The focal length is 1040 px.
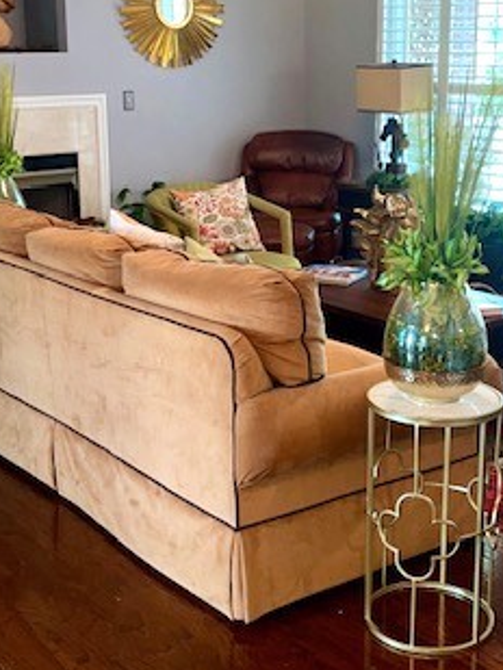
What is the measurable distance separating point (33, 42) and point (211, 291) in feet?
14.9

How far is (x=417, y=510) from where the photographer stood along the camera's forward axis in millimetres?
3021

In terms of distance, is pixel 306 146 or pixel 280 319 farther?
pixel 306 146

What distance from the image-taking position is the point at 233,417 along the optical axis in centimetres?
258

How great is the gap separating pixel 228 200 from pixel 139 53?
5.20 ft

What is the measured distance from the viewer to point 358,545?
9.65 ft

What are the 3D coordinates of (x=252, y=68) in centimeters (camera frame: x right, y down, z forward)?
(1, -192, 738)

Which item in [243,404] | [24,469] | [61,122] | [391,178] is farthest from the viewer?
[61,122]

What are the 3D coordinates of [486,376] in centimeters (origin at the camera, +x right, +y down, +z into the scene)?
(67, 12, 295)

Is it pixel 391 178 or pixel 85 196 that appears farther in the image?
pixel 85 196

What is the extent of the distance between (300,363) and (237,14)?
5081 millimetres

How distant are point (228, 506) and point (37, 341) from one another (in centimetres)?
109

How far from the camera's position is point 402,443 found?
2.97 meters

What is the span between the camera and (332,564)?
2894mm

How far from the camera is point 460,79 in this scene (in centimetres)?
654

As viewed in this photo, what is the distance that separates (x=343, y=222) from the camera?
21.9ft

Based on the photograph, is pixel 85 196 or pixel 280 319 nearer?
pixel 280 319

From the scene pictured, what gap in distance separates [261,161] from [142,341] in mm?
4510

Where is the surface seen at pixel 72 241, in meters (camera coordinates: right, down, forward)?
(-0.57, -0.30, 3.32)

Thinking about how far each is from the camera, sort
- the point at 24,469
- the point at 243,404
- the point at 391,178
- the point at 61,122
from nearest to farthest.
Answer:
1. the point at 243,404
2. the point at 24,469
3. the point at 391,178
4. the point at 61,122

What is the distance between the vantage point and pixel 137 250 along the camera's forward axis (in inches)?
126

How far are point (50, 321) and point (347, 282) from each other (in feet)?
5.95

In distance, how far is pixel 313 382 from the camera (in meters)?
2.74
